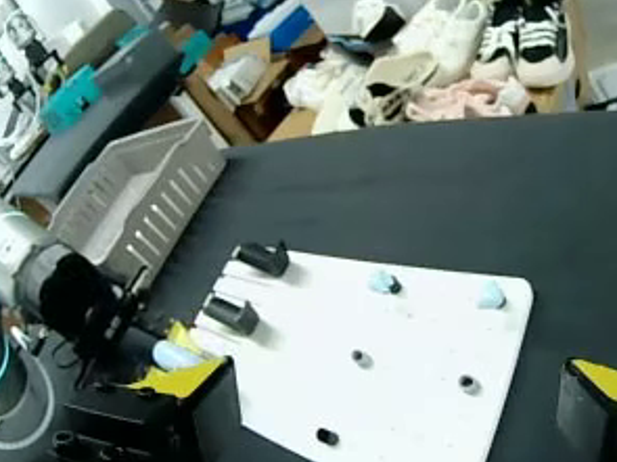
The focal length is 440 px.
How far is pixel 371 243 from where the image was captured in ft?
1.227

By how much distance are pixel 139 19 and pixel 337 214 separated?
518.5cm

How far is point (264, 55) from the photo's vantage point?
203.5cm

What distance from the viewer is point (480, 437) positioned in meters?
0.221

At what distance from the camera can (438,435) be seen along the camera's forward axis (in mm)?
236

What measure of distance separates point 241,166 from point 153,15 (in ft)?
14.843

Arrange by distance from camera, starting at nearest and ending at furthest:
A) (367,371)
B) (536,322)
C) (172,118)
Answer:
(536,322) < (367,371) < (172,118)

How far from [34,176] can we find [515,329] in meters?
2.137

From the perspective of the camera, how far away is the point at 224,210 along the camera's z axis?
1.787 ft

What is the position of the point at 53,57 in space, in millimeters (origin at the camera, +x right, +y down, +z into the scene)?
(-956, -586, 1318)

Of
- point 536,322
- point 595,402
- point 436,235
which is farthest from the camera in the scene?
point 436,235

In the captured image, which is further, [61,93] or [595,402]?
[61,93]

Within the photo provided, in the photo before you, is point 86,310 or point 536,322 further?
point 86,310

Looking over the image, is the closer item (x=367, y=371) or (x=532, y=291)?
(x=532, y=291)

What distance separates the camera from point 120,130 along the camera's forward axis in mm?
1400

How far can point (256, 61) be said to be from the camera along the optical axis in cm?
198.1

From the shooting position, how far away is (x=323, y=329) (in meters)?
0.335

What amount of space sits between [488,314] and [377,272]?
83 millimetres

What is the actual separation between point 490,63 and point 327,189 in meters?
0.537

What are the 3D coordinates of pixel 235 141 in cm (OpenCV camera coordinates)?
(-30.3, -35.6, 174.6)

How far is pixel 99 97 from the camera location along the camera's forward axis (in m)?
1.980

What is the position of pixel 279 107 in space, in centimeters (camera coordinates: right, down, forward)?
(-14.5, -55.8, 196.3)

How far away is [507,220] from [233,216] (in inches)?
12.73
